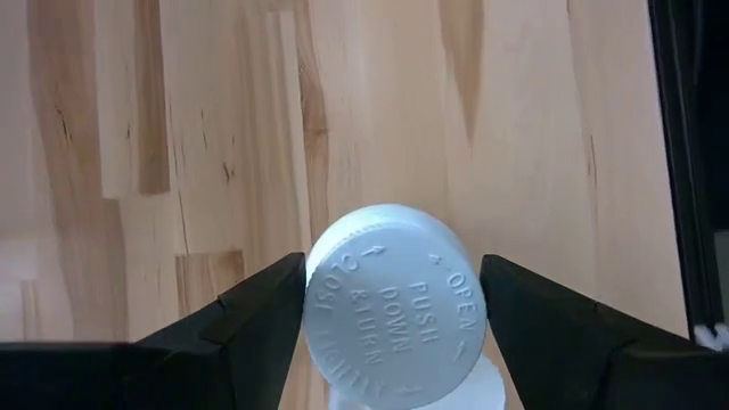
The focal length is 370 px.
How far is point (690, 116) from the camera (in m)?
0.24
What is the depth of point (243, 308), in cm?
7.0
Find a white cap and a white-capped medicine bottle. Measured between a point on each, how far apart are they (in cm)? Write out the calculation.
White cap: at (341, 273), depth ≈ 9.4 cm
White-capped medicine bottle: at (392, 308), depth ≈ 9.5 cm
Offset in the image plane ≈ 1.6 cm
Depth offset = 9.5 − 9.4 = 0.1 cm
Straight-line distance = √(offset in the image plane² + depth offset²) = √(1.6² + 0.1²) = 1.6 cm
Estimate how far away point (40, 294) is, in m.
0.23
